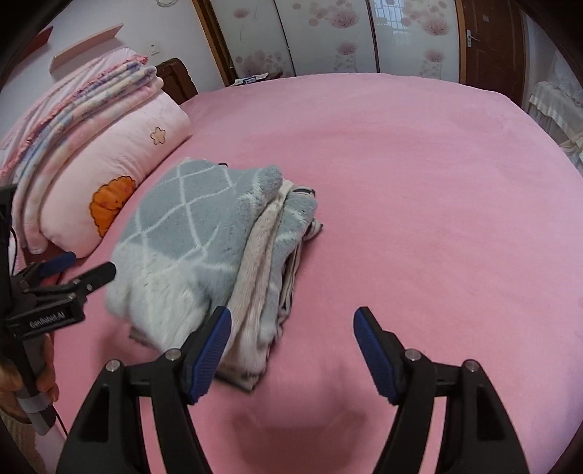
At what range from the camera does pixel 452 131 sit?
40.6 centimetres

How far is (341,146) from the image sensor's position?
0.429 metres

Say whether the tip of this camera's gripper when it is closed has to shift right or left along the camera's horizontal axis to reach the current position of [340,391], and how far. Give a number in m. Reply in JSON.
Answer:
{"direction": "right", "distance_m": 0.047}

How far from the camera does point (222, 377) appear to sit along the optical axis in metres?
0.206

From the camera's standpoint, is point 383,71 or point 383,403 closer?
point 383,403

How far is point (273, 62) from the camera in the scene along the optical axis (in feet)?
4.797

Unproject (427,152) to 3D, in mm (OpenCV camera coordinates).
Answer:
(279, -200, 367)

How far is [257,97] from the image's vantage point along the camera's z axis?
844 millimetres

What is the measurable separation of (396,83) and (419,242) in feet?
2.908

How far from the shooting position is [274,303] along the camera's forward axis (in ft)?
0.673

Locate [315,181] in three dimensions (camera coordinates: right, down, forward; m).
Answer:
(0.041, -0.120, 0.376)

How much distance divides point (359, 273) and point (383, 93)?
0.754 meters

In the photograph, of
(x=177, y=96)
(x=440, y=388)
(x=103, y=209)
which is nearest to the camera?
(x=440, y=388)

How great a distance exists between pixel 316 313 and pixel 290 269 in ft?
0.192

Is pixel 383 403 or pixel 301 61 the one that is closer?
pixel 383 403

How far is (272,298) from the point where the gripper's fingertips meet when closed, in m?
0.077

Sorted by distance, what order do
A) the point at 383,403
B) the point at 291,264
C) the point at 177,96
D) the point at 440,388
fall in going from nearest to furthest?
the point at 440,388 < the point at 383,403 < the point at 291,264 < the point at 177,96

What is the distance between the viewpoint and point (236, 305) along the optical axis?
167 millimetres

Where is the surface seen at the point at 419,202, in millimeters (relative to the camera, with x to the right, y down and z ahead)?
(195, -74, 299)

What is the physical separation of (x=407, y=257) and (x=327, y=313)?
121 millimetres

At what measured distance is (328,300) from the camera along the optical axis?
9.88 inches

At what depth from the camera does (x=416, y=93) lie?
23.69 inches

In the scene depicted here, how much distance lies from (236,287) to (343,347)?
0.422ft

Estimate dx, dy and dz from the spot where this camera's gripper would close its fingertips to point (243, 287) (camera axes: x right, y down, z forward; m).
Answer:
(-0.039, -0.007, 0.043)

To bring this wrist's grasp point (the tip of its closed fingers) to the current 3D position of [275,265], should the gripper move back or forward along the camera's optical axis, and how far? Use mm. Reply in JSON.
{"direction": "forward", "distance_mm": 78}

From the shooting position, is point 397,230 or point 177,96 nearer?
point 397,230

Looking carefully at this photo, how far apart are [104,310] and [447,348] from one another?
54.8cm
